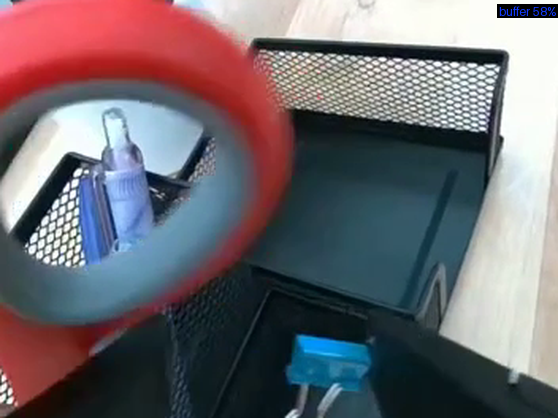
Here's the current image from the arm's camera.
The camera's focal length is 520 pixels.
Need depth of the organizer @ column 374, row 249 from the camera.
~8.5 in.
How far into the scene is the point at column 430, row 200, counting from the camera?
~8.8 in.
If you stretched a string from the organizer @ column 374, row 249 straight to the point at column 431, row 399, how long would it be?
~5.4 in.
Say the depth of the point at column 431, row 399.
~3.2 in.
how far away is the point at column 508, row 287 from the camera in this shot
~7.8 in.
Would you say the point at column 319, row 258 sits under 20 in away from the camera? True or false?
True.
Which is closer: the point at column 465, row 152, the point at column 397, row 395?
The point at column 397, row 395.
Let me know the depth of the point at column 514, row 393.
~2.8 in.
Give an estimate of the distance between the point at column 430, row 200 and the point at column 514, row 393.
~6.2 in.
